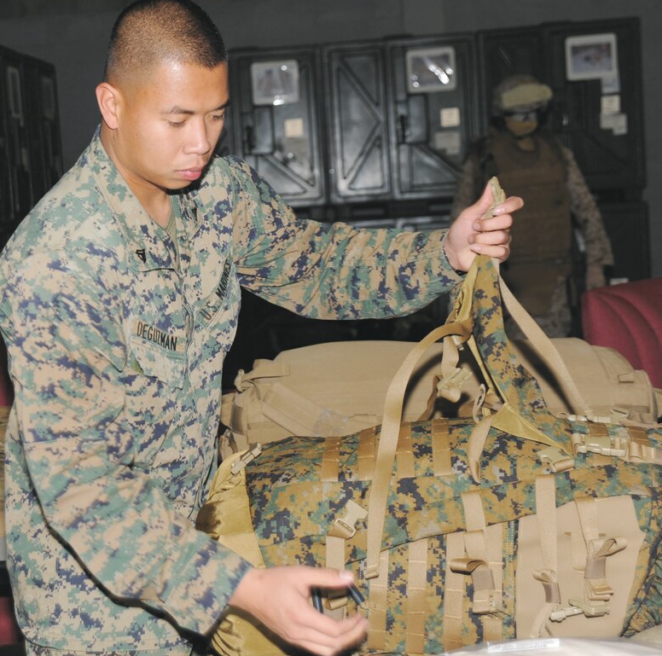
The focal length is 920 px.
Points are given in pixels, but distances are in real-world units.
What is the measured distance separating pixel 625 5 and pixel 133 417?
7.47 metres

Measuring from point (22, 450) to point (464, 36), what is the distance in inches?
244

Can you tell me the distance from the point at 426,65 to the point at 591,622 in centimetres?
606

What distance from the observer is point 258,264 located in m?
1.55

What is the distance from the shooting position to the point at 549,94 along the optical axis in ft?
16.0

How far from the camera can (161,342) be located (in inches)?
47.7

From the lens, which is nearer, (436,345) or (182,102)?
(182,102)

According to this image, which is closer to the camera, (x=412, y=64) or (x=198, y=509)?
(x=198, y=509)

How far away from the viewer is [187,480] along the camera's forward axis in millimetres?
1337

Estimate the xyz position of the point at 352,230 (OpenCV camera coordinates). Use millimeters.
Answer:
(38, -170, 1606)

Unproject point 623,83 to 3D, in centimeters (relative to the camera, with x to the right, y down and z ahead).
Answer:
(216, -181, 677)

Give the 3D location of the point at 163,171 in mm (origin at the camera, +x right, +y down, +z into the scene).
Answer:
(-212, -199, 1166)

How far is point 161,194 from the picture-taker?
1.30 metres

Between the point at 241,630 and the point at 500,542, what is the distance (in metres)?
0.39

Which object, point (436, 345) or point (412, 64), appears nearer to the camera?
point (436, 345)

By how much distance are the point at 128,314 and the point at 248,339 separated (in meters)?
4.25

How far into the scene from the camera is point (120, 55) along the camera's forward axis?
114 cm

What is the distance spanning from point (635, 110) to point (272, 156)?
8.97ft

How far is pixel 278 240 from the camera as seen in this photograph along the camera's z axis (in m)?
1.53

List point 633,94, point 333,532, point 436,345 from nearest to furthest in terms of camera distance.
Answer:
point 333,532
point 436,345
point 633,94

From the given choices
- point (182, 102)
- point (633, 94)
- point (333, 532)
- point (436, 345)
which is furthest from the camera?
point (633, 94)

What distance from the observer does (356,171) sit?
7.11m

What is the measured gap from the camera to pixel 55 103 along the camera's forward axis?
23.2ft
